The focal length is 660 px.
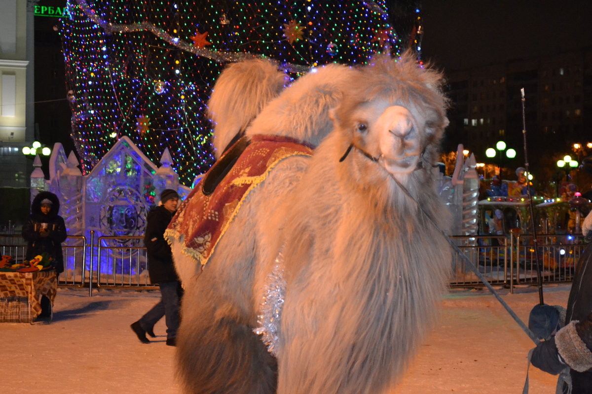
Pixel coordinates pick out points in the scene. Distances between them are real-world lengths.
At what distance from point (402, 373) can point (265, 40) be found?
8533 mm

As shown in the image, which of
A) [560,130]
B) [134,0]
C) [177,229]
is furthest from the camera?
[560,130]

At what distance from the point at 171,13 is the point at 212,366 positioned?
29.4ft

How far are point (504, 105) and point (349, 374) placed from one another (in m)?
80.2

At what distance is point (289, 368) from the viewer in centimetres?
277

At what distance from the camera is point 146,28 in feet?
36.2

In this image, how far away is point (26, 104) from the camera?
135 feet

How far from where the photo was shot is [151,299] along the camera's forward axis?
10.1m

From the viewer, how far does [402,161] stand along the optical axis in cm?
242

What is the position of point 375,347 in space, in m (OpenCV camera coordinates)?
(0.31, 0.59, 2.59)

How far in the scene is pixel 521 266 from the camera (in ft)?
47.2

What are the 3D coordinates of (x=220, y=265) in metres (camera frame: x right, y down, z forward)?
(-0.37, 0.33, 3.18)

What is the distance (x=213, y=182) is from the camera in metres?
3.63

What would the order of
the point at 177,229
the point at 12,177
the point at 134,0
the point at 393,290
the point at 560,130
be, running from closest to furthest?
the point at 393,290 → the point at 177,229 → the point at 134,0 → the point at 12,177 → the point at 560,130

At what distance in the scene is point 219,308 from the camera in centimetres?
313

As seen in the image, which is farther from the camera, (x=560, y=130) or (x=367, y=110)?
(x=560, y=130)

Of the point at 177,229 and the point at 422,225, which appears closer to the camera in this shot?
the point at 422,225

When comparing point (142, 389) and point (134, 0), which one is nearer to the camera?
point (142, 389)

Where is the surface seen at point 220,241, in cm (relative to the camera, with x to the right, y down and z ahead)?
(-37, 22, 325)

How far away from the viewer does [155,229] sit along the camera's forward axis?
7.29 meters

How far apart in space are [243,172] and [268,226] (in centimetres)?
43

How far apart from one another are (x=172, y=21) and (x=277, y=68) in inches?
287

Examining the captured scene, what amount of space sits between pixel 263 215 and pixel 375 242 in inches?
29.0
